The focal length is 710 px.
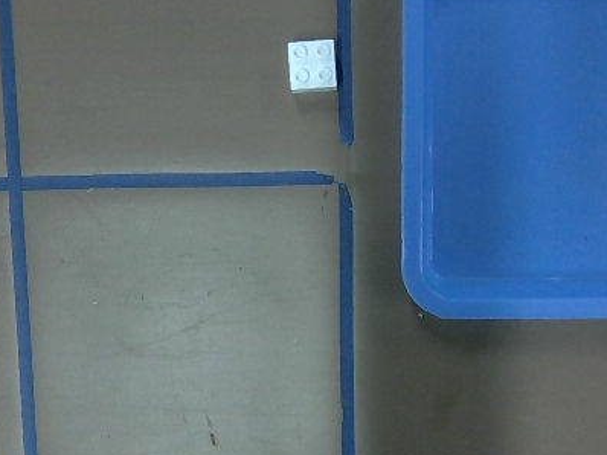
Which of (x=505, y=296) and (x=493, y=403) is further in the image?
(x=493, y=403)

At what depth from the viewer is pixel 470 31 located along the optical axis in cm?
47.1

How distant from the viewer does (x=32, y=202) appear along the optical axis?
0.492m

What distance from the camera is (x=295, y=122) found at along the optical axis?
48.2 centimetres

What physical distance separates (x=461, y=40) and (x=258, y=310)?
0.230 metres

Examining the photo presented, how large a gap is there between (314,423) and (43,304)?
21.1cm

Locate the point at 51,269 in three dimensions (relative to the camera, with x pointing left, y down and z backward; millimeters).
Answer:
(176, 30, -498)

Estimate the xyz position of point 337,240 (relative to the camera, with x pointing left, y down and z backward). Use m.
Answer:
(-0.024, 0.009, -0.491)

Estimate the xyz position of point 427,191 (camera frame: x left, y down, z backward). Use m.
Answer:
(-0.084, -0.024, -0.478)

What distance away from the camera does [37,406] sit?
0.510 metres

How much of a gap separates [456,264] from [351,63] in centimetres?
15.6

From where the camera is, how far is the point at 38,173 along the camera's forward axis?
0.490 m

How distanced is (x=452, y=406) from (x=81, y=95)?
13.29 inches

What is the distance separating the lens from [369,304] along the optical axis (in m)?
0.496

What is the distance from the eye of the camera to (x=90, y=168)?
1.603 feet

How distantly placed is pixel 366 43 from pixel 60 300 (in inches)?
10.87

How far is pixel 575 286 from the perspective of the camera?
48.0 cm

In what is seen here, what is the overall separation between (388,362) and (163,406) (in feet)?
0.540

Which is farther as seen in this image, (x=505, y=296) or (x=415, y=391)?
(x=415, y=391)

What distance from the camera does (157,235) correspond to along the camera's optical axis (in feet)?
1.618

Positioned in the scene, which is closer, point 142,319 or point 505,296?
point 505,296
